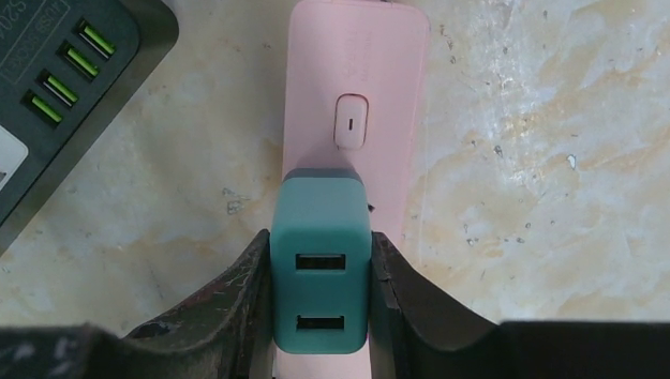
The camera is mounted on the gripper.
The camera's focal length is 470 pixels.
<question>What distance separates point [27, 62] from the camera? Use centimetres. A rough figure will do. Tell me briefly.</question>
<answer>The depth of point [27, 62] is 15 centimetres.</answer>
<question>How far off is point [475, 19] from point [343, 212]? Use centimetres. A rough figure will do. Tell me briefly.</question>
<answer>Taking depth into account, point [343, 212] and point [475, 19] are 9 centimetres apart.</answer>
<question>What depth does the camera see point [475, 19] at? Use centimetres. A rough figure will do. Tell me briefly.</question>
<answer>Point [475, 19] appears at a camera distance of 16 centimetres.</answer>
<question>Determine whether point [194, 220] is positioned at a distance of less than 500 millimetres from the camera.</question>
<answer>yep</answer>
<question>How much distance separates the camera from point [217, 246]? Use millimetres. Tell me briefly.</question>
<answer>From the viewpoint of this photo, point [217, 246] is 205 millimetres away.</answer>
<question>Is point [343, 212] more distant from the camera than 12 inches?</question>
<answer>nope</answer>
